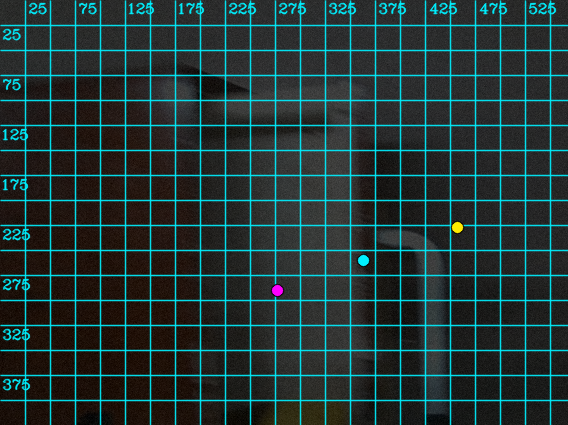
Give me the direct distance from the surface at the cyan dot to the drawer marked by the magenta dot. 76 millimetres
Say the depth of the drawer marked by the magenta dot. 319 millimetres
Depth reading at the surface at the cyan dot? 262 millimetres
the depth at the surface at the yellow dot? 429 millimetres
